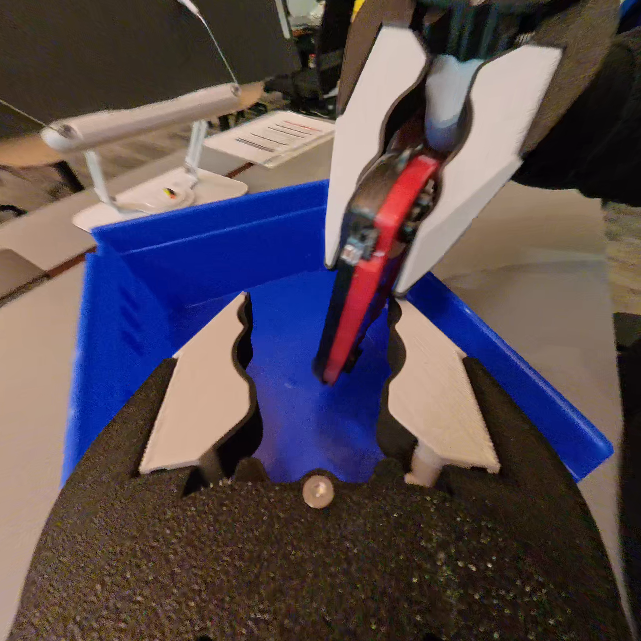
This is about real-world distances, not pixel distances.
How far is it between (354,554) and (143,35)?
43.7 centimetres

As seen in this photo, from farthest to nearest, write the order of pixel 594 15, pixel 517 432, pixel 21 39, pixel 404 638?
pixel 21 39
pixel 594 15
pixel 517 432
pixel 404 638

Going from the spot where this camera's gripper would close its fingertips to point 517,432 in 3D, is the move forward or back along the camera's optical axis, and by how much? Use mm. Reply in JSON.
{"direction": "back", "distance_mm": 86}

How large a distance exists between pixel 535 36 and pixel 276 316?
0.249 m

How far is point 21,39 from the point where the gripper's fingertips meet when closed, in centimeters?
33.1

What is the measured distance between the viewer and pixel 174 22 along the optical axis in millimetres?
285

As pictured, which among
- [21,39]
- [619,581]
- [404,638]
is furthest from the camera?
[21,39]

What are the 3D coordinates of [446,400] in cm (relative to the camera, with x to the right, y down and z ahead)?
(3.5, 2.2, 7.5)

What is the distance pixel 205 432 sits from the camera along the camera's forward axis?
0.067 m

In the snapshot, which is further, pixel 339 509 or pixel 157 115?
pixel 157 115

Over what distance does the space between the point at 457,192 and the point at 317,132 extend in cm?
66.9

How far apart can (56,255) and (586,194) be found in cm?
61.7

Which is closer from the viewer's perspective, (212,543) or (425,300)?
(212,543)

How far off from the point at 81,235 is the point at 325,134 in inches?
21.01

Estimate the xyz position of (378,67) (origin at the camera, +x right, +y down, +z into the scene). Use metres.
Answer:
(0.024, -0.107, 0.113)

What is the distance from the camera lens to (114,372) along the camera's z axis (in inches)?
6.15

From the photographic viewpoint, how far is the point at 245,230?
0.267m

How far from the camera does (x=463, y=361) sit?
0.292 ft

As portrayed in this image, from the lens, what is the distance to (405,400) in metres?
0.075

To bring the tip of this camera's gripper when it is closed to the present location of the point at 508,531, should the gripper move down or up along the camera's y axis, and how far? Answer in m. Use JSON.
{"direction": "down", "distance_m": 0.054}

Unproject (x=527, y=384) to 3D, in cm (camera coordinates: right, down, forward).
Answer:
(10.8, 3.3, 14.1)

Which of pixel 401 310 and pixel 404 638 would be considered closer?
pixel 404 638

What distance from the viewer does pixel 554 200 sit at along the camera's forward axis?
17.84 inches

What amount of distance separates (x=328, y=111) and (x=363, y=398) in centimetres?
342.2

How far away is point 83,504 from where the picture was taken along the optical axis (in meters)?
0.053

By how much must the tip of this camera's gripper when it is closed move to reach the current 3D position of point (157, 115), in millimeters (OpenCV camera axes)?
(-171, -200, 129)

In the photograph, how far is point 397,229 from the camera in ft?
0.302
